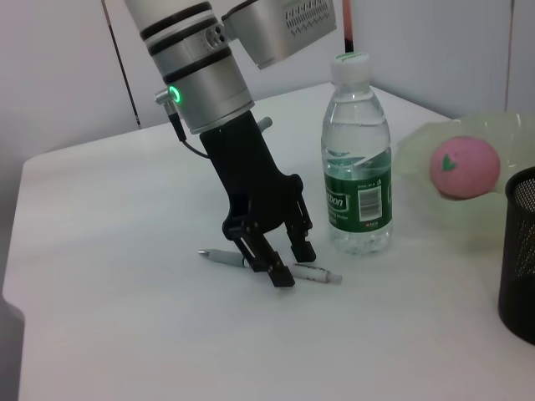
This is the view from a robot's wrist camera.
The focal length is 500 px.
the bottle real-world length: 17.6 cm
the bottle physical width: 5.7 cm
